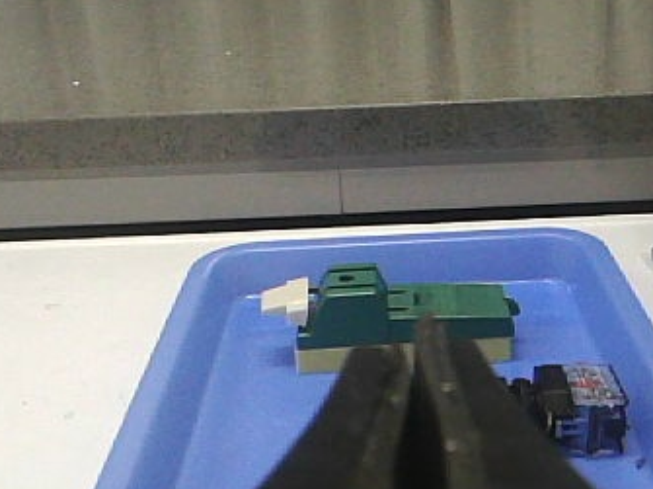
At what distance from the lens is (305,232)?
72.7 cm

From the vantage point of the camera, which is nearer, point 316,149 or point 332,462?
point 332,462

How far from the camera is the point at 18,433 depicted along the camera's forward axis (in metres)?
0.515

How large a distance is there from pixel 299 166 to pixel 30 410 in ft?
0.912

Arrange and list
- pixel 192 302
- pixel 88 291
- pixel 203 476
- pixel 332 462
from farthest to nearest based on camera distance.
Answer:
pixel 88 291 > pixel 192 302 > pixel 203 476 > pixel 332 462

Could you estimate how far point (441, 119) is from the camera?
70.3cm

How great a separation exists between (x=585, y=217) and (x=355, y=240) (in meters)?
0.206

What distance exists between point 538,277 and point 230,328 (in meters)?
0.200

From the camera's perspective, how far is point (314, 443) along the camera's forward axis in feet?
0.312

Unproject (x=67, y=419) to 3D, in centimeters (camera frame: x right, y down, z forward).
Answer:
(-13.4, 9.1, 52.2)

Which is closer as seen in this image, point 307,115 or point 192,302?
point 192,302

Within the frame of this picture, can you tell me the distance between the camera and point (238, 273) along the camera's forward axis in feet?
2.055

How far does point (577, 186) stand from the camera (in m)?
0.724

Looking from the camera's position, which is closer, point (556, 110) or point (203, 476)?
point (203, 476)

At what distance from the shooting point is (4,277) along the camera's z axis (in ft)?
2.282

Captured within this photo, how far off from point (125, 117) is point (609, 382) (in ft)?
1.368

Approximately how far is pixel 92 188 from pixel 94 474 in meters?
0.314

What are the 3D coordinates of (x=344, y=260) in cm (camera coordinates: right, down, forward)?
(1.2, 1.0, 62.7)

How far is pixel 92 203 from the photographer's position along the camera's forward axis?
74.8 centimetres

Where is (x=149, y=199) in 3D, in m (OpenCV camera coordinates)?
(-0.135, -0.035, 0.745)

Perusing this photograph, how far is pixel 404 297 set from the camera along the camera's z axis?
0.544 metres

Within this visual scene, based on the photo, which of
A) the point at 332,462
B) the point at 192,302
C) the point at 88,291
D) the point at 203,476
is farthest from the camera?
the point at 88,291

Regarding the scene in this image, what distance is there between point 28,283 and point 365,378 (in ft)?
2.000
